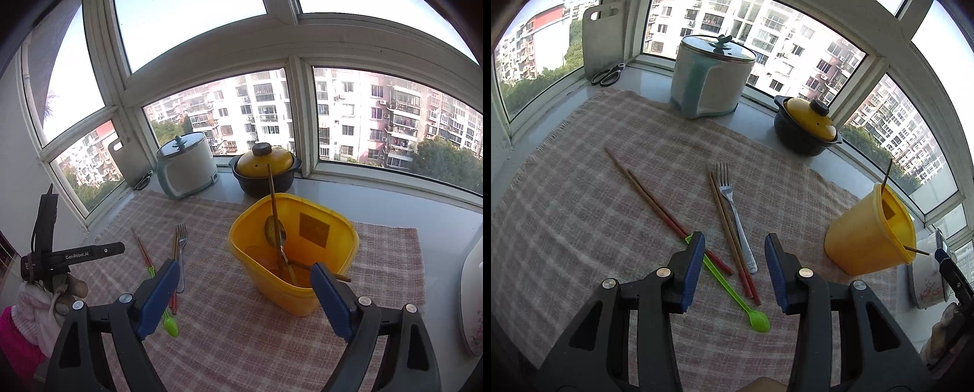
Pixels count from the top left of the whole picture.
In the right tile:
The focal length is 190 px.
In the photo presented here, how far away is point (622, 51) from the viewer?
388 mm

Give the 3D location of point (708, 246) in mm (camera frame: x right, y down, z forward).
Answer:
(-34, 76, 247)

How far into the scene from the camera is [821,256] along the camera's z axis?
0.972ft

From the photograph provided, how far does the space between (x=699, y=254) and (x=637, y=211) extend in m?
0.177

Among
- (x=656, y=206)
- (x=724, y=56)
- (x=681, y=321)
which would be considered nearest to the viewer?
(x=681, y=321)

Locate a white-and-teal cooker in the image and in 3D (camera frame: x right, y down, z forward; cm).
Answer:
(712, 79), at (-4.0, -20.5, 29.5)

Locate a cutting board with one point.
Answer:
[603,39]

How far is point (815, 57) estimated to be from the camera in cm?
36.8

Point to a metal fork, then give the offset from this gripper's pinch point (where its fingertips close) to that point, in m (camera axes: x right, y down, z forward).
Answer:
[732, 205], offset (-0.001, -0.012, 0.157)

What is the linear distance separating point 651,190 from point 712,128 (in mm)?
188

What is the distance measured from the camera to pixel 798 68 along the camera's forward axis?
41.1 centimetres

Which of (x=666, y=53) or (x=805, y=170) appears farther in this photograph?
(x=666, y=53)

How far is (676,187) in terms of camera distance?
0.276 meters

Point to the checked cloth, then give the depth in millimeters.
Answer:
(582, 211), 201 millimeters

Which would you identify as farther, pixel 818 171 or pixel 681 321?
pixel 818 171

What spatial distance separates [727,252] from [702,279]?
0.175 ft

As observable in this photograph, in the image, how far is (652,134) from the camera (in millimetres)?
314

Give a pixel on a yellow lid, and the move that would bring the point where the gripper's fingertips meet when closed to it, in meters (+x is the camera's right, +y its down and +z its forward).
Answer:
(808, 127), offset (0.161, -0.172, 0.231)

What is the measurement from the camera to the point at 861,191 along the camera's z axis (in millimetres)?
467

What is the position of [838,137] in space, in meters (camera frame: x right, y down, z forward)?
(0.273, -0.139, 0.414)

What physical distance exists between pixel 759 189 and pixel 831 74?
0.396 metres

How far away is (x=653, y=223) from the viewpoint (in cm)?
23.5

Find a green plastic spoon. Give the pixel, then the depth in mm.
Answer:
(732, 292), 221 mm
